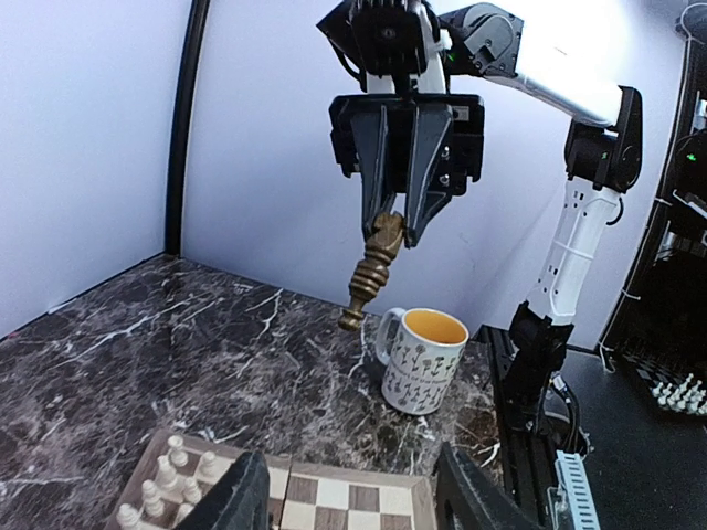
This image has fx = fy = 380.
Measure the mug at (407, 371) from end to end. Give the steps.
True size ≈ 14.0 cm
Edge pixels: (394, 407), (432, 309)
Apparent size = √((432 - 394)² + (407 - 309)²) = 105 px
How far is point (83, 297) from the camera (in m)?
0.554
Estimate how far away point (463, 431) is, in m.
0.452
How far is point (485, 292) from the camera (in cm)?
72.6
